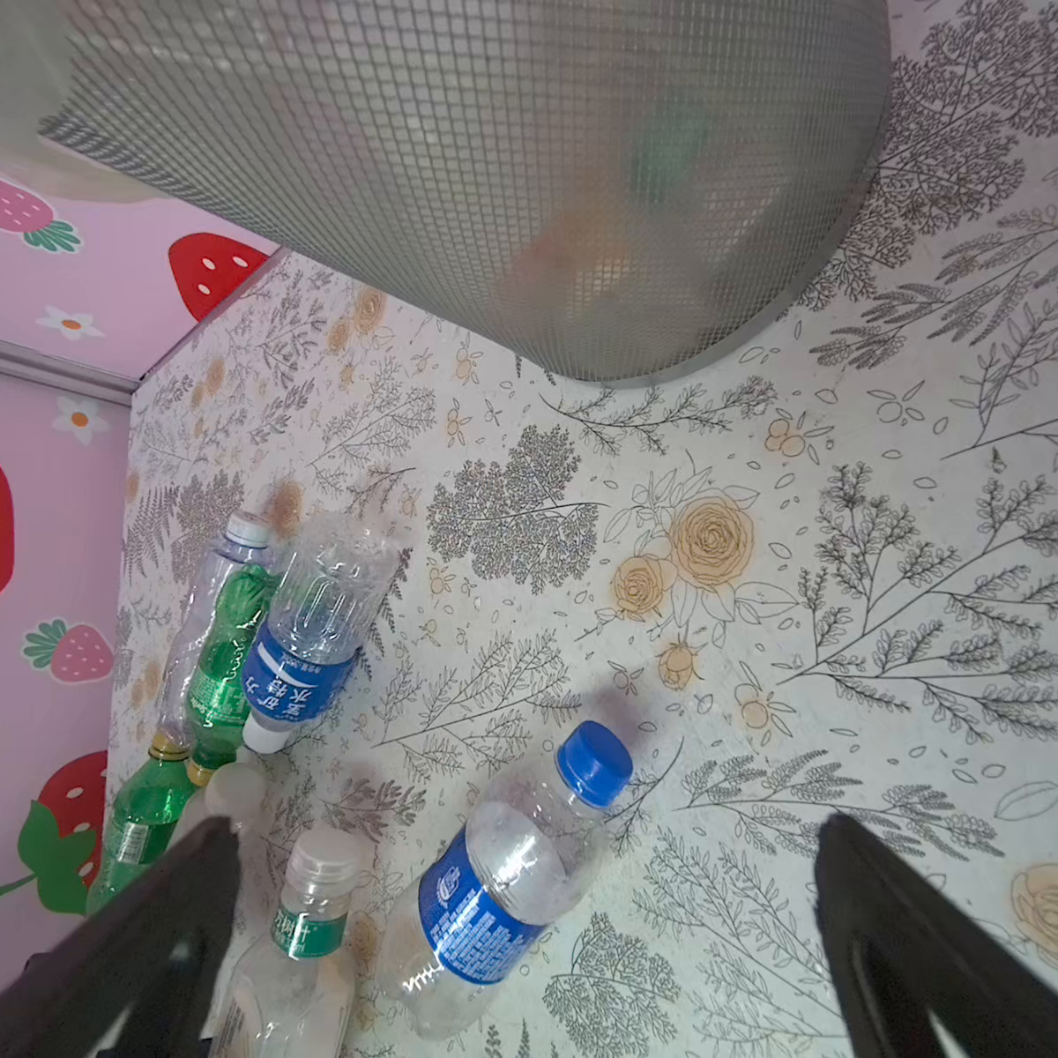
**Leaving out the nearer of the blue-capped bottle near x=516, y=868 and the green bottle near x=246, y=597 to the camera, is the blue-capped bottle near x=516, y=868 the one left?**
No

**After rotating the image 180 degrees, is the green bottle near x=246, y=597 on the right or left of the blue-capped bottle near x=516, y=868?**
Right

**If a spotlight crossed the photo starting at the left edge, would it light the green bottle near x=246, y=597 after or before lighting the centre?**
Before

**Judging sizes from this photo as if everything were the same distance away, would you overestimate or underestimate the size of the green bottle near x=246, y=597 relative to the blue-capped bottle near x=516, y=868?**
Underestimate

